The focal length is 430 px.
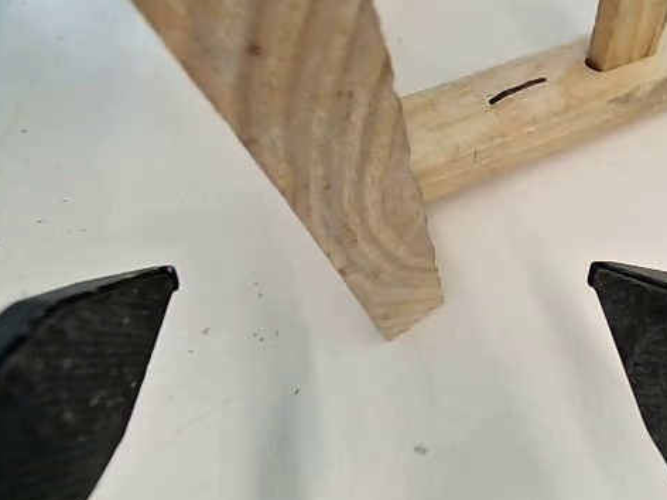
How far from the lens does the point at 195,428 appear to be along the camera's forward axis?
5.49 inches

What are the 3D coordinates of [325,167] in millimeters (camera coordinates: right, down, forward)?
(-1, -16, 83)

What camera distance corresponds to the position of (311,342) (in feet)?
0.48

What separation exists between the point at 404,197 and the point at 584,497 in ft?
0.31

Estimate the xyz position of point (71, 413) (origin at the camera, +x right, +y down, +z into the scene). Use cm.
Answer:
(-4.1, 2.6, 7.1)

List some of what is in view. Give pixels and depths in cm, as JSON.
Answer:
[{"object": "short dark stroke", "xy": [516, 89], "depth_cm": 15.6}]

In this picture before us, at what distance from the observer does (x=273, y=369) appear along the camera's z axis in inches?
5.66

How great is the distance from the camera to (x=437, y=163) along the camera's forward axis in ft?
0.47

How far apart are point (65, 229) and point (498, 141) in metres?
0.18

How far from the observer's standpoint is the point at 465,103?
158 millimetres

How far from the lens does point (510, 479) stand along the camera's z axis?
0.11 meters

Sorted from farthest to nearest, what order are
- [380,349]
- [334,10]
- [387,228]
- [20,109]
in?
[20,109], [380,349], [387,228], [334,10]

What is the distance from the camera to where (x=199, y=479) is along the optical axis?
0.13 meters

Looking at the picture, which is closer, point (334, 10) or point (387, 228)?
point (334, 10)

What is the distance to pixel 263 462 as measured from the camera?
0.425 ft

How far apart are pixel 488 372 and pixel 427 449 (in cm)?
3.0

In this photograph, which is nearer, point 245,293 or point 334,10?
point 334,10

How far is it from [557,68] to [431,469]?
14.9 cm
